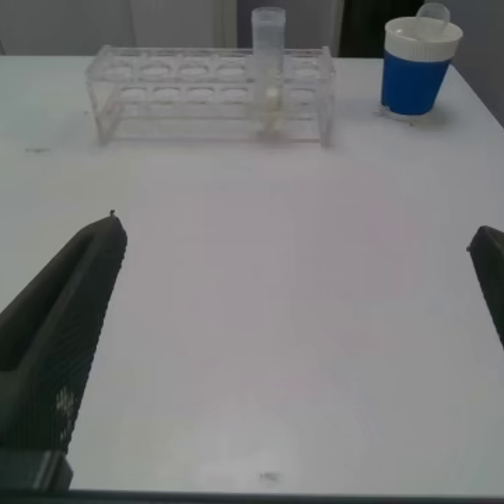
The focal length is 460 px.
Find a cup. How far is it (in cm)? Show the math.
Position in the image: (423, 37)
Edge pixels: (385, 48), (445, 72)
Apparent size = sqrt((445 - 385)**2 + (72 - 48)**2) = 65 px
Real size ~ 6.8 cm
Distance = focal length * real size / apparent size = 460 * 6.8 / 65 = 48.1 cm
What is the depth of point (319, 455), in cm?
24.2
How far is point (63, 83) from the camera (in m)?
0.577
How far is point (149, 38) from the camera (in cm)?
127.3
